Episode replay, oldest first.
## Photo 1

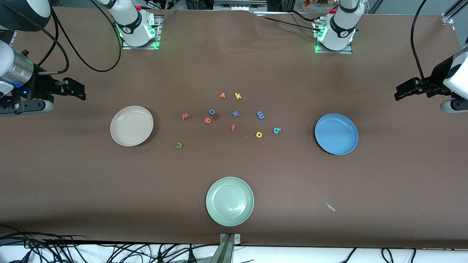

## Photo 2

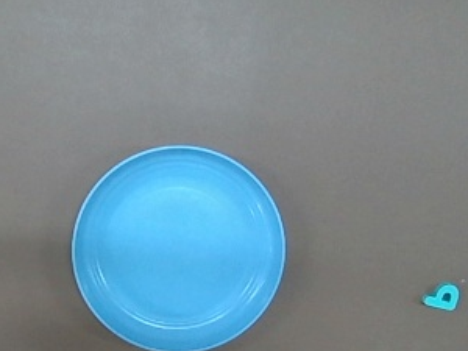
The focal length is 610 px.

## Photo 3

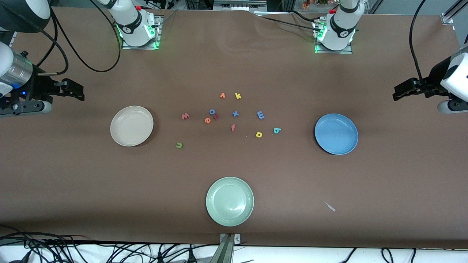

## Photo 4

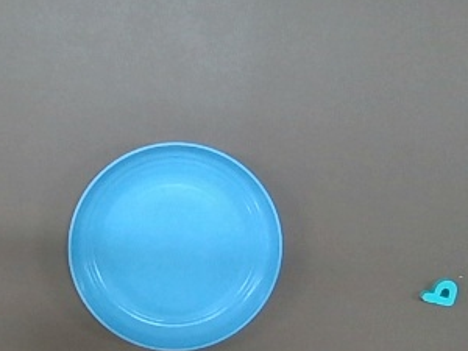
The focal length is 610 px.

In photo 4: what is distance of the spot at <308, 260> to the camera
0.596 m

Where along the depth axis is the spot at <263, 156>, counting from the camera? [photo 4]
0.581 m

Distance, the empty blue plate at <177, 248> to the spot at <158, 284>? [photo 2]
0.039 m

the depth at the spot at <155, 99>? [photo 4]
0.560 m

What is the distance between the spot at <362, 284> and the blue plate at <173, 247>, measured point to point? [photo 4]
0.189 m

